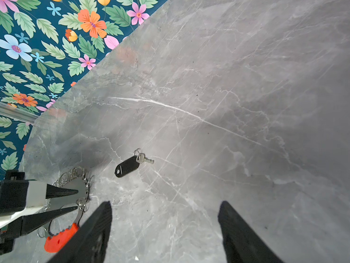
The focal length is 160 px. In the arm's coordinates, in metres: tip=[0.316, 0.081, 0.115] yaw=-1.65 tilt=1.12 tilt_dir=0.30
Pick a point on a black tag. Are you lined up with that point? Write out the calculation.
Black tag: pixel (126, 167)
Where the gripper would land if it went straight down: (222, 212)
Error right in the image ≈ -0.144 m
Error up in the image ≈ 0.063 m
Image right, in the arm's axes = (cos(yaw), sin(yaw)) = (cos(-1.65), sin(-1.65)) = (-0.079, -0.997)
Image up, in the arm's axes = (-sin(yaw), cos(yaw)) = (0.997, -0.079)
Move = error right × image right + error up × image up = -0.144 × (-0.079, -0.997) + 0.063 × (0.997, -0.079) = (0.074, 0.139) m
Goal = tip + move = (0.316, 0.081) + (0.074, 0.139) = (0.390, 0.220) m
Length of the move = √(0.074² + 0.139²) = 0.157 m
Lined up (within 0.02 m)? 0.157 ≥ 0.02, so no
